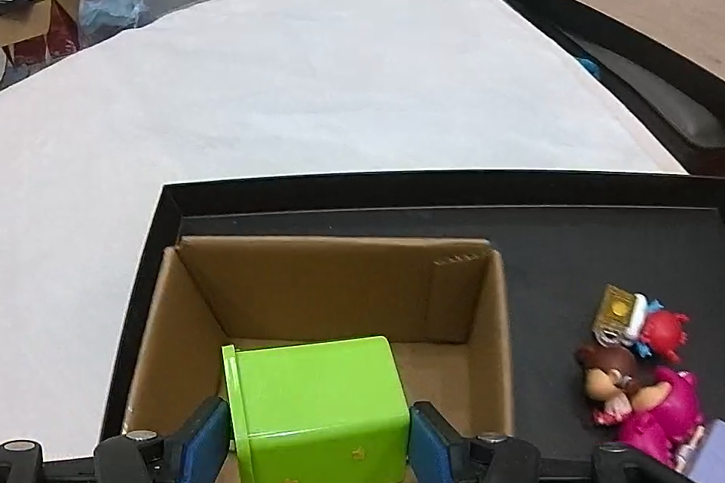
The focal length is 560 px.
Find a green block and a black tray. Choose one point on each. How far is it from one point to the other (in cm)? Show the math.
Green block: at (317, 412), depth: about 13.0 cm
Black tray: at (673, 239), depth: about 33.3 cm
Difference in the image plane: about 25.3 cm
Depth difference = 33.3 - 13.0 = 20.3 cm
Straight-line distance = sqrt(difference in the image plane^2 + depth difference^2) = sqrt(25.3^2 + 20.3^2) = 32.4 cm
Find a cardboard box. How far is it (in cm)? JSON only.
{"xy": [435, 297], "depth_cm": 26.9}
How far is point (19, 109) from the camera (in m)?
0.51
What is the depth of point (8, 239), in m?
0.42
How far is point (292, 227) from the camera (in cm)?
37.7
